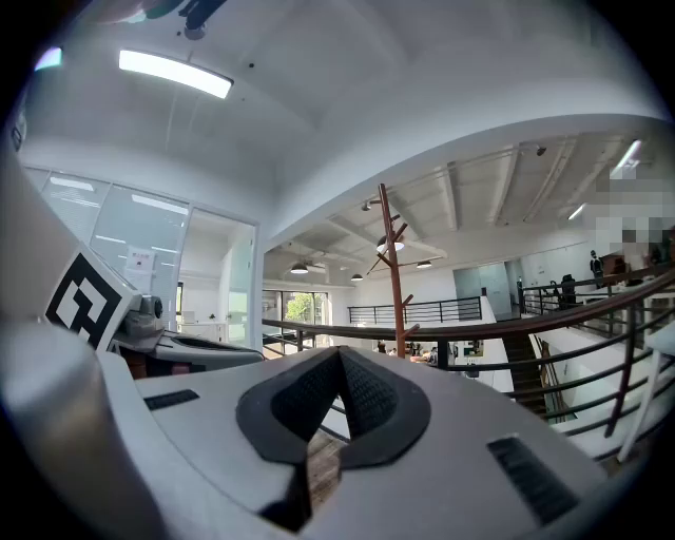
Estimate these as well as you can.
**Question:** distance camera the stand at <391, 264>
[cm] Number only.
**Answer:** 67.5

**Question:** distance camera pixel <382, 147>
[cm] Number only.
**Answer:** 125.5

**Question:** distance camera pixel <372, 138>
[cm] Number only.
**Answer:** 134.1

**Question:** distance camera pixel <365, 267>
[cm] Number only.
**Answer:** 739.9

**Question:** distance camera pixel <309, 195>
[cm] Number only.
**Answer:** 188.7

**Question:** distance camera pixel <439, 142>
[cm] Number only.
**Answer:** 91.3

